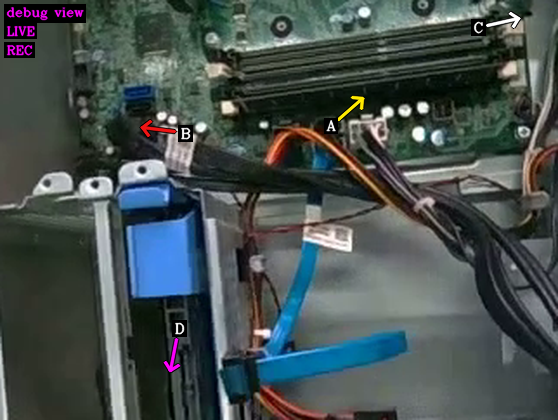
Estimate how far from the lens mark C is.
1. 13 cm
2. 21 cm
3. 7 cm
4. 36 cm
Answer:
4.
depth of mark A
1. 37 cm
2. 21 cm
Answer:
1.
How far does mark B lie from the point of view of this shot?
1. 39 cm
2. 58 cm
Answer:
1.
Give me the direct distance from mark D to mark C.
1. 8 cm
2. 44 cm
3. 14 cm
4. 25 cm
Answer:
4.
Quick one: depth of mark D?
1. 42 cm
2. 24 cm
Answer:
2.
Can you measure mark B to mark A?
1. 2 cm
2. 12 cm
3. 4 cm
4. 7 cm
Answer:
2.
